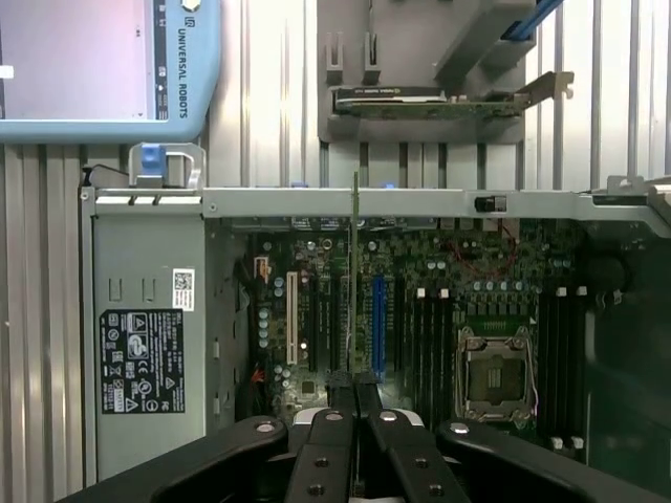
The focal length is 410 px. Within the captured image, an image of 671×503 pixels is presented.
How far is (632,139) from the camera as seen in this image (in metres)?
0.424

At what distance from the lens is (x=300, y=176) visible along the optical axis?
0.412 meters

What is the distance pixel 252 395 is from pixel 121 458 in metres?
0.108

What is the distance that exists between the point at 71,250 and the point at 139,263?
0.707 ft

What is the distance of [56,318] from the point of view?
40.7 cm

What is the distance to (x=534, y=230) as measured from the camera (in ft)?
1.322

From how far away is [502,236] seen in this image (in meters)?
0.373

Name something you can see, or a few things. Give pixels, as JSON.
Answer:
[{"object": "ram", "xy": [354, 271]}]

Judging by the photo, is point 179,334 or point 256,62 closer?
point 179,334

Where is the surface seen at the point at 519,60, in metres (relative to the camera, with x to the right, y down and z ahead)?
(0.180, -0.191, 0.398)

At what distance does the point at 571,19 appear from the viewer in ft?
1.374

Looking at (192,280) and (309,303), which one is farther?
(309,303)

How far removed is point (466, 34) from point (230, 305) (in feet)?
0.927

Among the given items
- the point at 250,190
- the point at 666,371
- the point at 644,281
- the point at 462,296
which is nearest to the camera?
the point at 250,190

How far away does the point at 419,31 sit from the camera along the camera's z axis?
0.405m

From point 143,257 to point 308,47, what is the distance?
0.917 feet

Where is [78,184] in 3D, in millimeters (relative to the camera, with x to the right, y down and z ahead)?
(-254, -71, 406)

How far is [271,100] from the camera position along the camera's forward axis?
0.410 metres
